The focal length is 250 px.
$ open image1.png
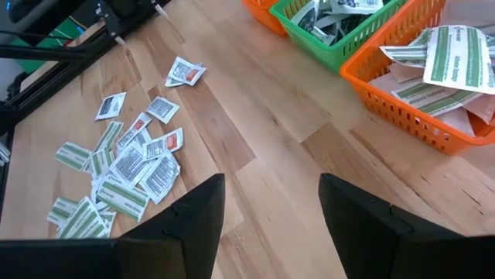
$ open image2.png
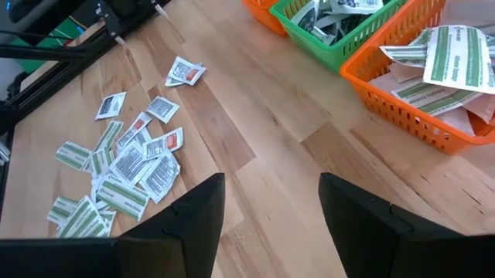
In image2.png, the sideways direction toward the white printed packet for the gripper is left.
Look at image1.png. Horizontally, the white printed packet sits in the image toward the left.
